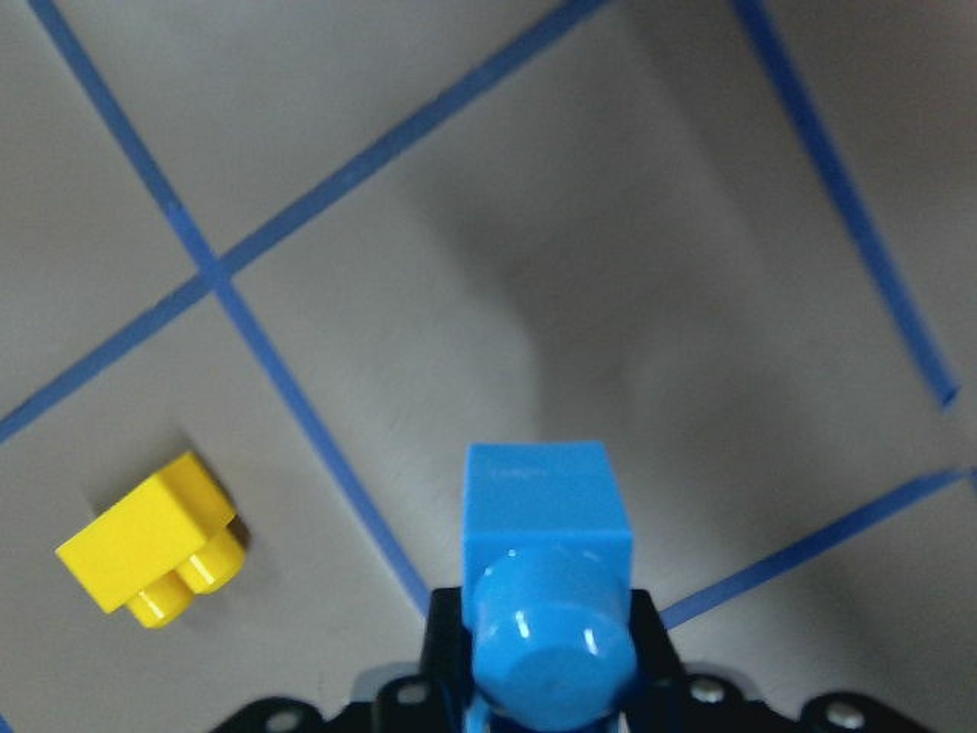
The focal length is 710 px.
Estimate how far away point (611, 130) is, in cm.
29.4
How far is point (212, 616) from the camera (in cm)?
35.1
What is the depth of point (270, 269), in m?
0.32
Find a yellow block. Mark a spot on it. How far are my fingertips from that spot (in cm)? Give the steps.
Where the fingertips would meet: at (547, 623), depth ≈ 16.0 cm
Yellow block: at (161, 548), depth ≈ 31.7 cm
Forward = object depth - fingertip depth = 31.7 - 16.0 = 15.7 cm
Right of the fingertips ≈ -16.1 cm
Down from the fingertips ≈ 2.3 cm
Distance = √(forward² + right² + down²) = √(15.7² + (-16.1)² + 2.3²) = 22.6 cm
